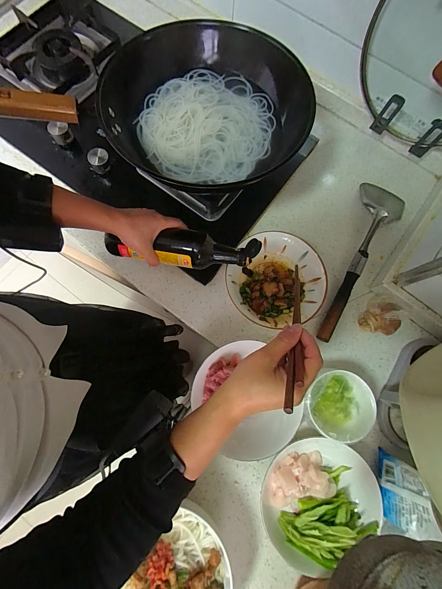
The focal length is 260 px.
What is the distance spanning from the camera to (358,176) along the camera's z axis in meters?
0.560

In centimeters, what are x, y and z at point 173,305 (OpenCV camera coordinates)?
(-8.8, 2.1, 48.3)

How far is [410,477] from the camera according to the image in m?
0.378

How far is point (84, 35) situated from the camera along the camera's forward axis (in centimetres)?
61.9

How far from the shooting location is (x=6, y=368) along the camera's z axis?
8.90 inches

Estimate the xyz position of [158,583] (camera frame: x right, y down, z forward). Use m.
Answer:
(-0.079, 0.365, 0.325)

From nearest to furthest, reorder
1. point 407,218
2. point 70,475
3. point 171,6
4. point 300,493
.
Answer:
1. point 70,475
2. point 300,493
3. point 407,218
4. point 171,6

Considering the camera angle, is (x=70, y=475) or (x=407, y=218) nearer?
(x=70, y=475)

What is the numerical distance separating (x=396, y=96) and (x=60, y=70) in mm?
701

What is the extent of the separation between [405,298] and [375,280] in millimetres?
64

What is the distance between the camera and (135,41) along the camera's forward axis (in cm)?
43.4

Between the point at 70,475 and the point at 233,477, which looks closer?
the point at 70,475

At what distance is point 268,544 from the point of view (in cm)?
40.2

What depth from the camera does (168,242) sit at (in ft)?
1.405

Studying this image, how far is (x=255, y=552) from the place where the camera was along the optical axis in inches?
15.82

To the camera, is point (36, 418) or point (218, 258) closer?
point (36, 418)

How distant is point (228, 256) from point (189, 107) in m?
0.287

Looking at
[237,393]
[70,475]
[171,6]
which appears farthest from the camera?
[171,6]

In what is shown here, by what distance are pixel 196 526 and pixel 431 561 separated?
0.306 metres

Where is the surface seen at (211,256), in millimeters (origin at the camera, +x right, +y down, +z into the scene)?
(-16, -64, 434)

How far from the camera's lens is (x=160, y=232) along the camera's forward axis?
0.426m

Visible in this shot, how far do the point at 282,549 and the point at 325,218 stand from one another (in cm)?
57.5

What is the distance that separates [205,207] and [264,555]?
1.982ft
